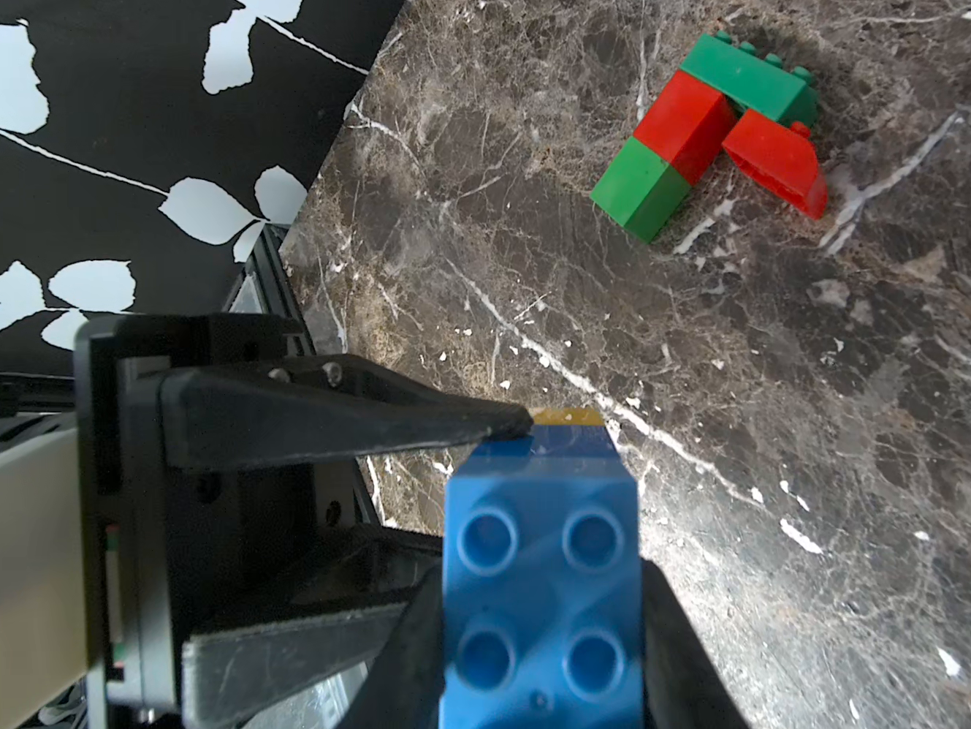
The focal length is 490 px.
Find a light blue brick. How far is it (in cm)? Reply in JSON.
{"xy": [543, 616], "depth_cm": 7.8}
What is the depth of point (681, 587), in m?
0.246
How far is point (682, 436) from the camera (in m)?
0.258
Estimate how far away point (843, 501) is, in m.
0.210
